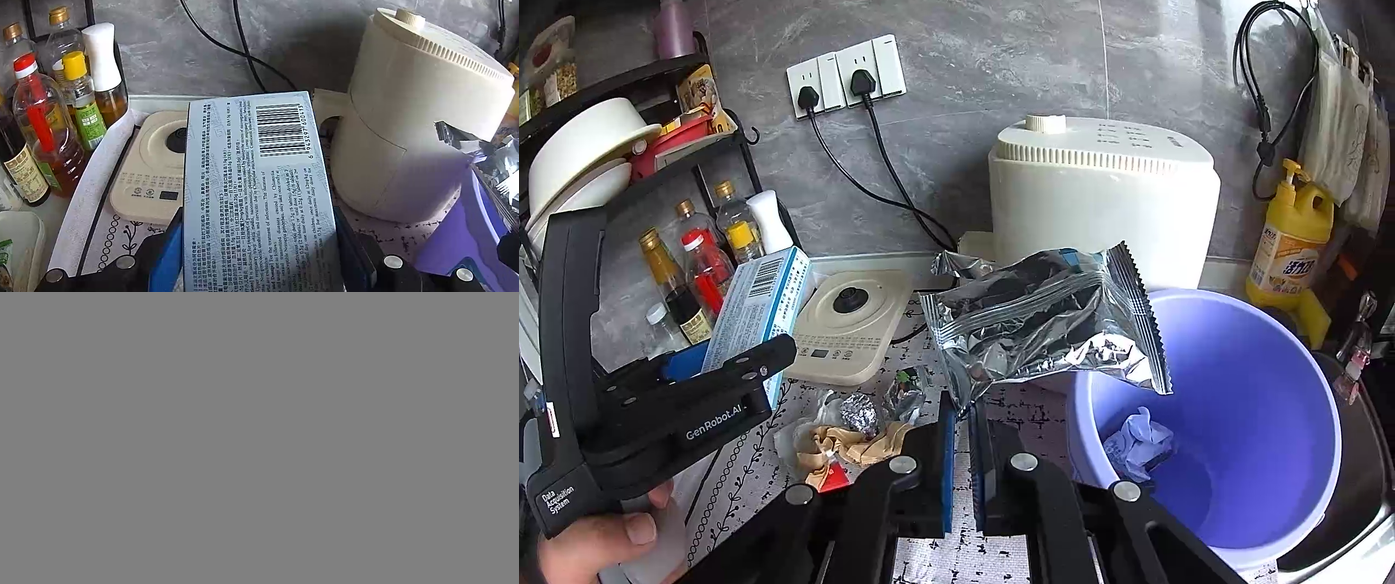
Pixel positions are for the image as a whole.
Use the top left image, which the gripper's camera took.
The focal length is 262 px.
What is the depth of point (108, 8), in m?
0.340
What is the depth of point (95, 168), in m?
0.341
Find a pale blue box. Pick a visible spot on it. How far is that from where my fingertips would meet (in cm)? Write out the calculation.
Where the fingertips would meet: pixel (257, 213), depth ≈ 13.1 cm
Pale blue box: pixel (258, 200), depth ≈ 10.5 cm
Ahead = object depth - fingertip depth = 10.5 - 13.1 = -2.6 cm
Right of the fingertips ≈ 0.1 cm
Down from the fingertips ≈ -1.2 cm
Straight-line distance = √(ahead² + right² + down²) = √((-2.6)² + 0.1² + (-1.2)²) = 2.9 cm
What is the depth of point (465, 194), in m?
0.185
